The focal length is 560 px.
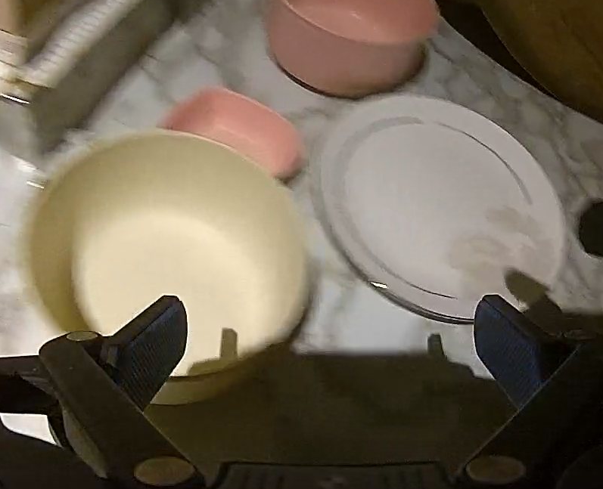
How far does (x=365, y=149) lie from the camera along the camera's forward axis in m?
0.346

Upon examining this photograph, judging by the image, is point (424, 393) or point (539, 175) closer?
point (424, 393)

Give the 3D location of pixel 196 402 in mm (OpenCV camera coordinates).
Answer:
(-47, 72, 246)

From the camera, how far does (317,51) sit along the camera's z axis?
327 millimetres

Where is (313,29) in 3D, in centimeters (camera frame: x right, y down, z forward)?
(0.6, -12.5, 31.5)

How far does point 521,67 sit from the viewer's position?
0.435m

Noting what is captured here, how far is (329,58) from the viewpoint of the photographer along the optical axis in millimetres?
329

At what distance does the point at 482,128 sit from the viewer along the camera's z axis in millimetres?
363

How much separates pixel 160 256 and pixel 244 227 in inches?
1.85

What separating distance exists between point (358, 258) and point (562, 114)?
24.0 centimetres

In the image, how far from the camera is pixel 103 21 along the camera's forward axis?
278 mm

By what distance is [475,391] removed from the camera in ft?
0.904

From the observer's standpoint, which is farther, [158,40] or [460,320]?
[158,40]

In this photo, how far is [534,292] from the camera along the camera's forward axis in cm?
31.6

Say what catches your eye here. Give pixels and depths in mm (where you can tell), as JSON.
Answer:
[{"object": "cream bowl", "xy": [163, 239], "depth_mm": 283}, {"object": "small pink dish", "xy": [239, 135]}, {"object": "deep pink bowl", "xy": [349, 20]}]

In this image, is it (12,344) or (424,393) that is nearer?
(12,344)

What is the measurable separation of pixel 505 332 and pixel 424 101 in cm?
27.7

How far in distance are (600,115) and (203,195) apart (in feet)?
1.095
